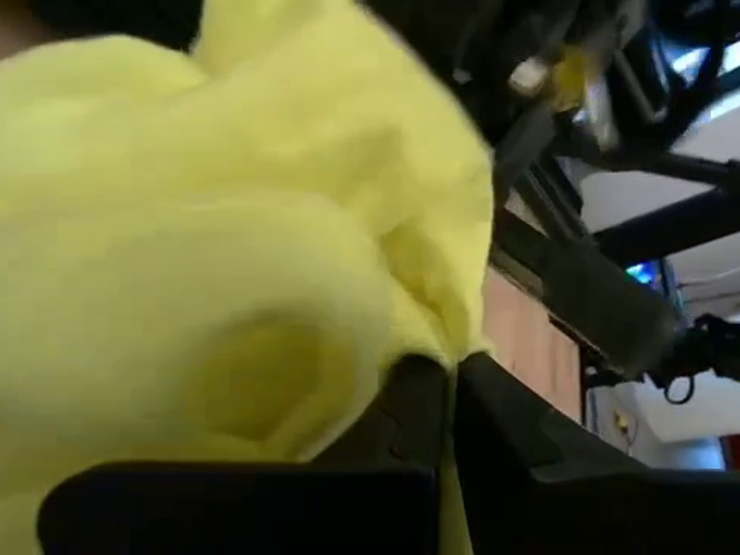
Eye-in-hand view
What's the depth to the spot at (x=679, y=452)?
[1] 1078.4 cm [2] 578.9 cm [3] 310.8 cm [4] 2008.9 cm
3
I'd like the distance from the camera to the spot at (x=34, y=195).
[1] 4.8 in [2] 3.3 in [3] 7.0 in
1
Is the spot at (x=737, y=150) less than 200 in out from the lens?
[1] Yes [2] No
1
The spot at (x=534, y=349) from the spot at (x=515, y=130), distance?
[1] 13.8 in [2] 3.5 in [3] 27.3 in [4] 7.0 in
1
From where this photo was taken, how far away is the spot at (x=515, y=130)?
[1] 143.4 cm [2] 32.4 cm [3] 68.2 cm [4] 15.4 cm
4
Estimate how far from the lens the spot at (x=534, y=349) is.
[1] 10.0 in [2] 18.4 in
2
